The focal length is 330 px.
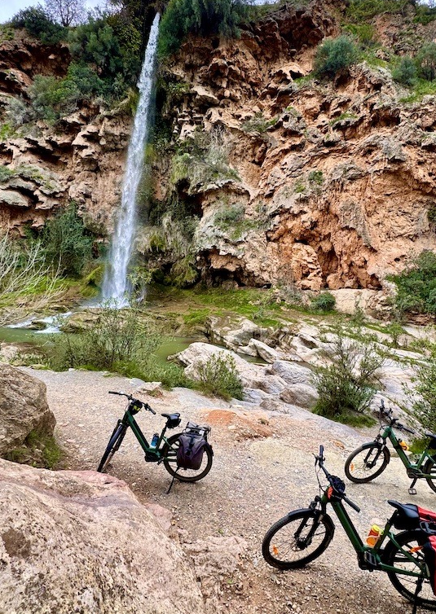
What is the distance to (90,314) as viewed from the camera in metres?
16.9

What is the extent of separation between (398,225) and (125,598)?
2072 centimetres

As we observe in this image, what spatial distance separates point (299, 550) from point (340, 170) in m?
20.6

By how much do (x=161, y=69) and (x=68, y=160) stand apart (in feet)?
35.4

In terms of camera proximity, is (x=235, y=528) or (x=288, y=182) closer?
(x=235, y=528)

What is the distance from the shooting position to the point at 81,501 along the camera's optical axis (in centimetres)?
244

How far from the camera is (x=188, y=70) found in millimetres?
25855

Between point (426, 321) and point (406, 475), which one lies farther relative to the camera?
point (426, 321)

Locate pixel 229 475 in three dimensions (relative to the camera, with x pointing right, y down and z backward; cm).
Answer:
(16, 217, -447)

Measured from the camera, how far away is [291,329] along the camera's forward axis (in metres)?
15.2

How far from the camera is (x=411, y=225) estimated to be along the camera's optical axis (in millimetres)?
18124

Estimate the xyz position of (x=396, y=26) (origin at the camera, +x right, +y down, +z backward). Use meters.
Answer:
(14.12, -22.23, -24.04)

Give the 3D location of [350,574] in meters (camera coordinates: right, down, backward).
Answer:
(1.11, 2.21, -2.88)

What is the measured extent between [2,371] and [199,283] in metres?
19.9

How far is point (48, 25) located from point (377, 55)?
27.9m

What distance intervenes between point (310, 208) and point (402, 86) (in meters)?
9.23

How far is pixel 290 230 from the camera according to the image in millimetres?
20905

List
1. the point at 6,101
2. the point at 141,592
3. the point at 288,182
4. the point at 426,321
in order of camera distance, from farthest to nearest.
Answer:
the point at 6,101, the point at 288,182, the point at 426,321, the point at 141,592

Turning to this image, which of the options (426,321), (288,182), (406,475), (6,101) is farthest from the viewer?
(6,101)

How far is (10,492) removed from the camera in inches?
65.0

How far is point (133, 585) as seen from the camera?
1846mm

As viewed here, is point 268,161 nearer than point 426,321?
No

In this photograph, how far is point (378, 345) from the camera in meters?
9.63
